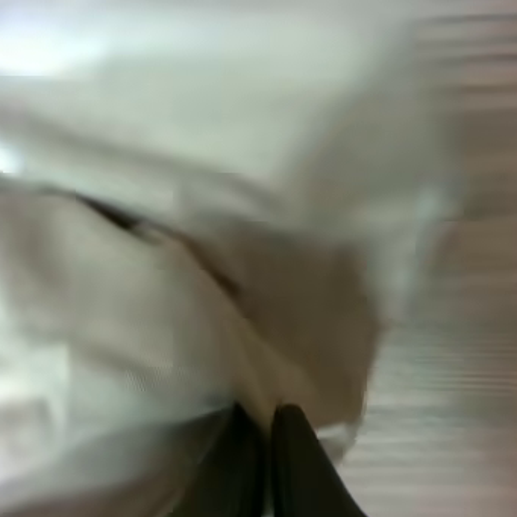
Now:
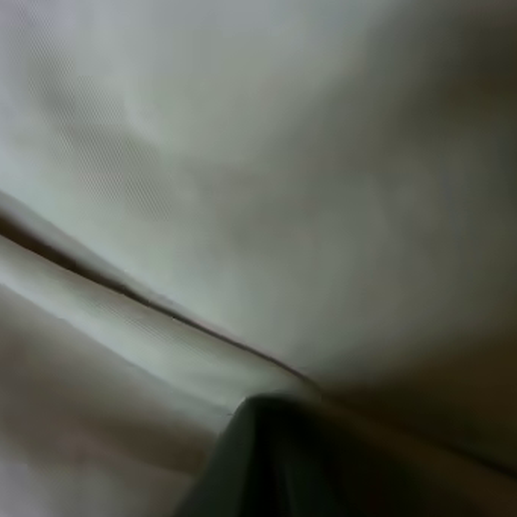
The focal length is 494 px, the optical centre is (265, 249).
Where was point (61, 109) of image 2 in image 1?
out of view
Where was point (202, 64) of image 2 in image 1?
out of view
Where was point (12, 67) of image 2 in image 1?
out of view
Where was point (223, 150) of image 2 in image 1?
out of view
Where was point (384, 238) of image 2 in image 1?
out of view
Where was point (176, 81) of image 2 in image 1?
out of view
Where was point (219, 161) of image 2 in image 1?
out of view
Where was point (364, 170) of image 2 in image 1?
out of view
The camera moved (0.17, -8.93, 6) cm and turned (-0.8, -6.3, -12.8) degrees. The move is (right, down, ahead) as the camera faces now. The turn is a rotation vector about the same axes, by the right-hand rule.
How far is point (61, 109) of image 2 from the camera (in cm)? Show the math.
Match in image 1: out of view, so can't triangulate
Depth by eye ≈ 11.4 cm
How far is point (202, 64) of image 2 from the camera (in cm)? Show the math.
Match in image 1: out of view, so can't triangulate
Depth by eye ≈ 10.0 cm
